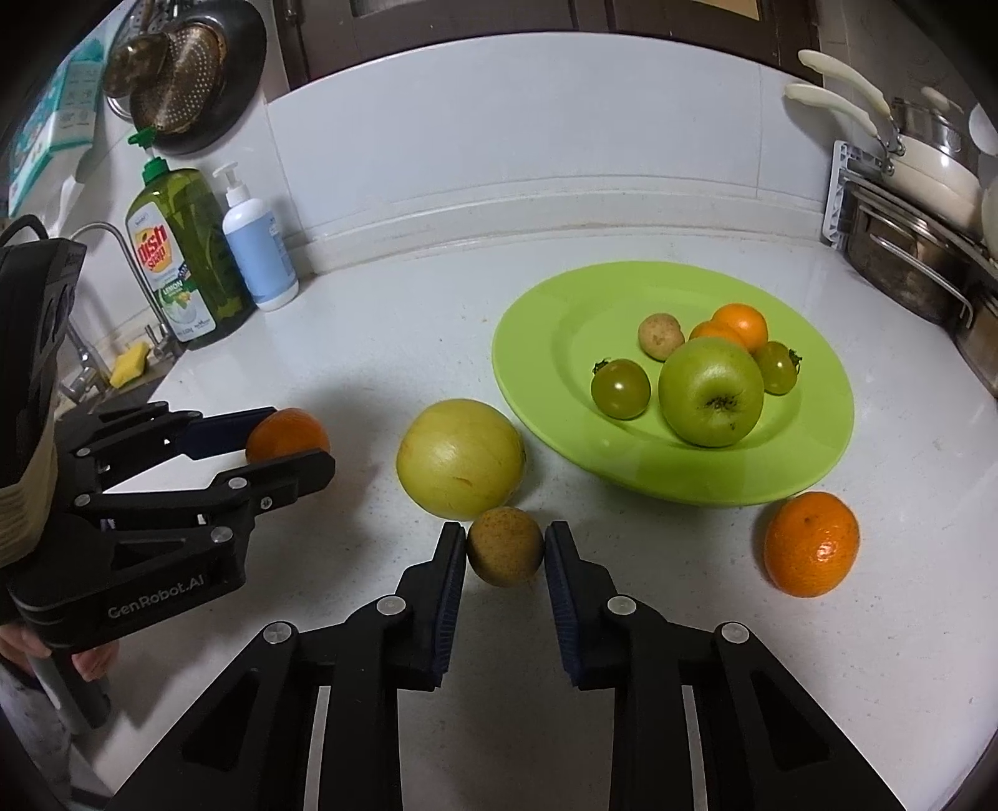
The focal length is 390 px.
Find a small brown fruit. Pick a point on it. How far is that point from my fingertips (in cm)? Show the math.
Where the fingertips would meet: pixel (508, 534), depth ≈ 12.9 cm
Small brown fruit: pixel (506, 546), depth ≈ 11.2 cm
Ahead = object depth - fingertip depth = 11.2 - 12.9 = -1.7 cm
Right of the fingertips ≈ -0.1 cm
Down from the fingertips ≈ -0.1 cm
Straight-line distance = √(ahead² + right² + down²) = √((-1.7)² + (-0.1)² + (-0.1)²) = 1.7 cm
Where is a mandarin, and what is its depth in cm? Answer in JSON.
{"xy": [811, 543], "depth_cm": 9.7}
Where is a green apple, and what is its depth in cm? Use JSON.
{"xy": [712, 392], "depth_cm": 13.9}
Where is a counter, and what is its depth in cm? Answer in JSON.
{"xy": [375, 350], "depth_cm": 26.8}
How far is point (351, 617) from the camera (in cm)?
7.1
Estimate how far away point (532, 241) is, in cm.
38.2
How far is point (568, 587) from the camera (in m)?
0.087
